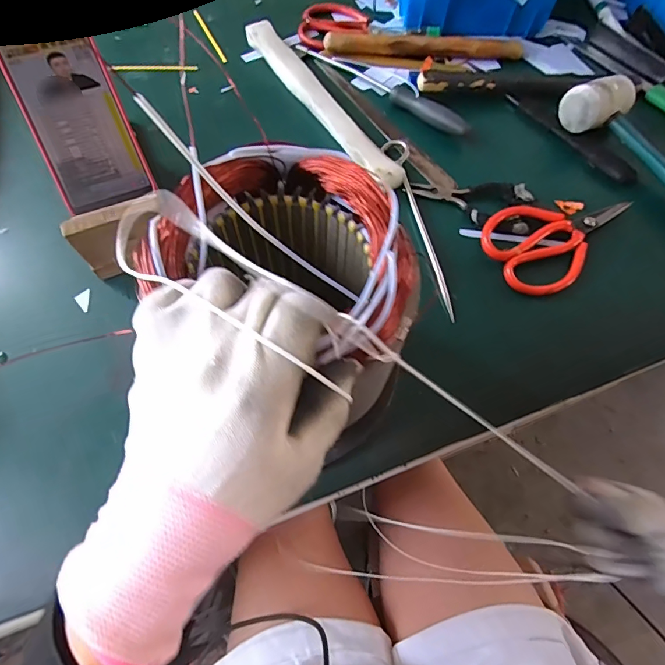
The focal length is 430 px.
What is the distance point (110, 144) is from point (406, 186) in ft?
0.946

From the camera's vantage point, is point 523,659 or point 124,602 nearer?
point 124,602

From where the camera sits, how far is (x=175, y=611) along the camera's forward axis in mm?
158

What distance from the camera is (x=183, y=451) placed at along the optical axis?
0.541 feet

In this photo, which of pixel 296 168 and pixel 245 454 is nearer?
pixel 245 454

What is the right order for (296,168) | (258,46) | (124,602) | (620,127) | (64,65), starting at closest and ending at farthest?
(124,602), (296,168), (64,65), (620,127), (258,46)

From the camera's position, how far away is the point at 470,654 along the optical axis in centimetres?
41.1

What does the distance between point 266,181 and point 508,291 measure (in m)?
0.260

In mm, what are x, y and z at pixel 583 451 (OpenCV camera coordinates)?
(629, 297, 1077)

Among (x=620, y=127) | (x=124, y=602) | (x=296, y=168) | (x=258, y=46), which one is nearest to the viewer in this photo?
(x=124, y=602)

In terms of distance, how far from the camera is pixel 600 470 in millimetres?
1070

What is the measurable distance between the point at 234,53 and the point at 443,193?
1.083 ft

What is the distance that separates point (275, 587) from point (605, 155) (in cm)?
59.9

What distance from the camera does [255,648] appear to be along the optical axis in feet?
1.378

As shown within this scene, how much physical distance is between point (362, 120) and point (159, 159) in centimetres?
23.3

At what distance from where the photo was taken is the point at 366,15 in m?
0.564

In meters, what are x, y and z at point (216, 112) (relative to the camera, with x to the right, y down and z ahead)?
(-0.136, -0.257, 0.502)

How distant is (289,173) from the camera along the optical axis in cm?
25.8

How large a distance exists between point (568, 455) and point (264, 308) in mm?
1141

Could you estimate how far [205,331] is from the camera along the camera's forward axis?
17.5 centimetres

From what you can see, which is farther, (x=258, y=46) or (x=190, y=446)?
(x=258, y=46)

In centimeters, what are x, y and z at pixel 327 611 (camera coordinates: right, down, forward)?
(-0.5, 30.4, 46.8)

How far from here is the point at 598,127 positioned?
0.467 meters
